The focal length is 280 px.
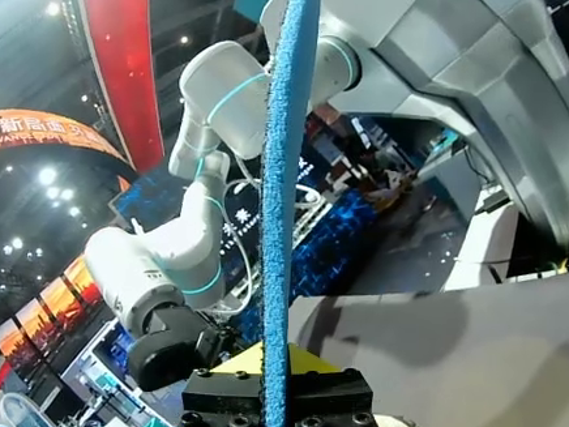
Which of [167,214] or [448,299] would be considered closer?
[448,299]

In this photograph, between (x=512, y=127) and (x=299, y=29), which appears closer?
(x=299, y=29)

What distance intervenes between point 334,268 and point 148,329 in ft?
8.355

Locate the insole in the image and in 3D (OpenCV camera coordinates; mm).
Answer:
[287, 193], at (1, -5, 70)

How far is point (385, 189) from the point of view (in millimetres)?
3547

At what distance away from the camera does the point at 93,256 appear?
1.126ft

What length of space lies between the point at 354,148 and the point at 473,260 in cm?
316.2

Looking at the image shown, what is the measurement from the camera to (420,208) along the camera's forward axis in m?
2.722

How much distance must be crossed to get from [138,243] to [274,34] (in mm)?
492

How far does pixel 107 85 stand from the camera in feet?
11.025

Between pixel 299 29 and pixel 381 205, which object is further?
pixel 381 205

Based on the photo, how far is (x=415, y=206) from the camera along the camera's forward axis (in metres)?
2.876

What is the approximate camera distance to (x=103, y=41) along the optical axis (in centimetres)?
275.2

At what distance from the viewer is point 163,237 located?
1.328 ft

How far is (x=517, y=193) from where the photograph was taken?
1.639 ft

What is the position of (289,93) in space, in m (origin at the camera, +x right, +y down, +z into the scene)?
(0.001, -0.032, 0.068)

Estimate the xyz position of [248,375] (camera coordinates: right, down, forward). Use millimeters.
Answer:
(-12, 53, 80)

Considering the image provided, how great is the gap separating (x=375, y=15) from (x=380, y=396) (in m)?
0.544
